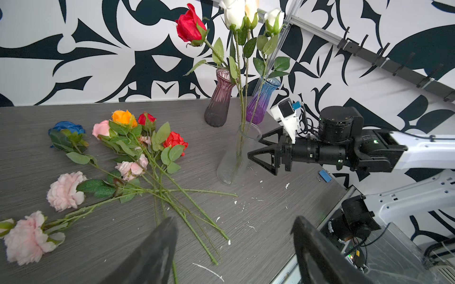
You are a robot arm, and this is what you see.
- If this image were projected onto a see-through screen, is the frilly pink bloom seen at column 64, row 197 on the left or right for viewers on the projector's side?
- left
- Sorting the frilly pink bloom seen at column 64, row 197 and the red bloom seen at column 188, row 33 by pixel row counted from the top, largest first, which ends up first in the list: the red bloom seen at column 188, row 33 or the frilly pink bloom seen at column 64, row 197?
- the frilly pink bloom
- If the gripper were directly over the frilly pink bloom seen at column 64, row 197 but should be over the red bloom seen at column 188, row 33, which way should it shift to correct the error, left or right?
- right
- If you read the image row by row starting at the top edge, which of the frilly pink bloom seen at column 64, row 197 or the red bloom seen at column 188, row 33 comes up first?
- the red bloom
